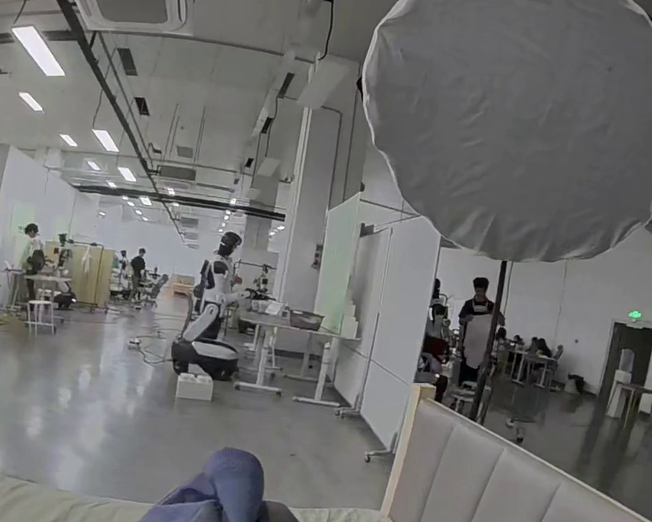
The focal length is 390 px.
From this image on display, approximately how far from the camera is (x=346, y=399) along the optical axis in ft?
12.302

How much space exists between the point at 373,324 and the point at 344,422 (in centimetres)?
91.7

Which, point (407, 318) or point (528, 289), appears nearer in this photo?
point (407, 318)

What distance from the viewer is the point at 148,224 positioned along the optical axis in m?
6.824

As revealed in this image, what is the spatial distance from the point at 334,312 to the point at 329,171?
298.7 centimetres

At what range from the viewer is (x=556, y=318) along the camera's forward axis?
7990 mm

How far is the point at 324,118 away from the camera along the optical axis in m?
6.234

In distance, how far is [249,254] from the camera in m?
7.047

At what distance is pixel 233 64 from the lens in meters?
6.190

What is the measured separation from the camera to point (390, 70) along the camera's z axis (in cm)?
91.3

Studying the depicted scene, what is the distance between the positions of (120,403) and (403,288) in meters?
2.423

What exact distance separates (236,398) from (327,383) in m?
1.308

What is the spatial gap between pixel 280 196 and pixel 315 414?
16.300 feet

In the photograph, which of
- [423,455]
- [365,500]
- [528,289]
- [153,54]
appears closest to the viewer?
[423,455]

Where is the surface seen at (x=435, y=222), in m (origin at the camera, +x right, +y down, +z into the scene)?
(0.313, -0.116, 1.110)

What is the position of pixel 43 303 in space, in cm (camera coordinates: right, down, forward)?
(-381.1, 44.3, 438.0)

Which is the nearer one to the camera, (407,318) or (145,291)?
(407,318)

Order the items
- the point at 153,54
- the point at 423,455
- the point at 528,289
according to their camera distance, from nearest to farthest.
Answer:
1. the point at 423,455
2. the point at 153,54
3. the point at 528,289

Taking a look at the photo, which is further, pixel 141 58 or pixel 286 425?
pixel 141 58

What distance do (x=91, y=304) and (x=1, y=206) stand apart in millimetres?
2444

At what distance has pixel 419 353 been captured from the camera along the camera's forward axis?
8.374 feet

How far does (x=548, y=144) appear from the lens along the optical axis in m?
0.867

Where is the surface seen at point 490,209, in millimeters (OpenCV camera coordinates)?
(446, -149, 1021)
